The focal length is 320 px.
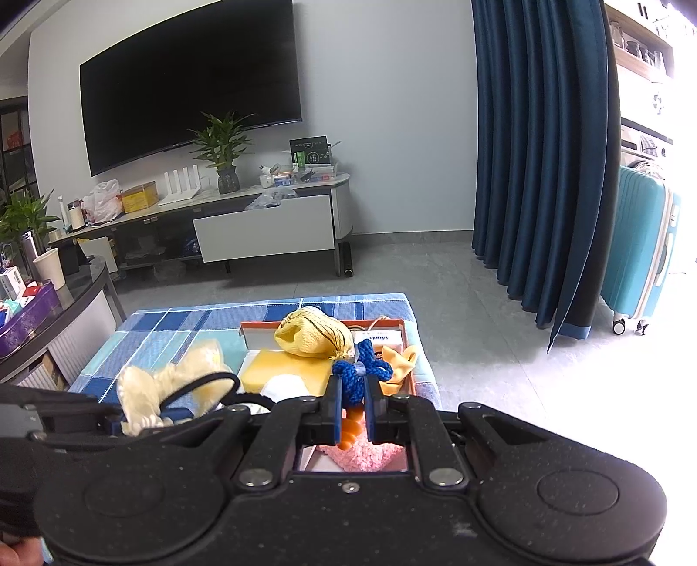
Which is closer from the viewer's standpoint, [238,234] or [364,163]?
[238,234]

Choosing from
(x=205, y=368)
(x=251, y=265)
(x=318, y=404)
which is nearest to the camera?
(x=318, y=404)

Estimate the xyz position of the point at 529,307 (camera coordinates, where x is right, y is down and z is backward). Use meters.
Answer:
(0.708, 0.008, -1.149)

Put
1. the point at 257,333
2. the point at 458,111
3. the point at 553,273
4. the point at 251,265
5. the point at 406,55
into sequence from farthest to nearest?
the point at 251,265 > the point at 458,111 > the point at 406,55 > the point at 553,273 > the point at 257,333

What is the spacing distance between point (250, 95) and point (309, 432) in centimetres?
169.3

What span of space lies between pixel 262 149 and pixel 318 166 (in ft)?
1.064

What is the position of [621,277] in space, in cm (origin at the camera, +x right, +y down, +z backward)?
(102.4, -10.4, -90.4)

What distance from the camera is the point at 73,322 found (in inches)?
23.80

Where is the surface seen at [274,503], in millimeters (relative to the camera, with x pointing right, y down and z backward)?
(-14, 35, -49)

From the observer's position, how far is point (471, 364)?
3.161 feet

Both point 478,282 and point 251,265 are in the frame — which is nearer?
point 478,282

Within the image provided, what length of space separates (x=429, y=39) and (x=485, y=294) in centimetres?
133.1

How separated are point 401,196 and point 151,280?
1545mm

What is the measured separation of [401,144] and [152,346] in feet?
4.948

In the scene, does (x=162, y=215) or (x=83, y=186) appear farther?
(x=83, y=186)

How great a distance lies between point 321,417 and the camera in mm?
90

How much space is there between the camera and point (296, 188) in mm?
1304

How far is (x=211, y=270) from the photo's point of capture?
1728 mm

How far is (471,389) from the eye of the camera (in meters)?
0.878

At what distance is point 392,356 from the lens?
338 millimetres

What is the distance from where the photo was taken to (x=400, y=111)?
1.434 metres

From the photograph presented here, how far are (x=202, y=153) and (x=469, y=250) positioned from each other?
1569mm

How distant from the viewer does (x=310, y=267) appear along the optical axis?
1.644 meters
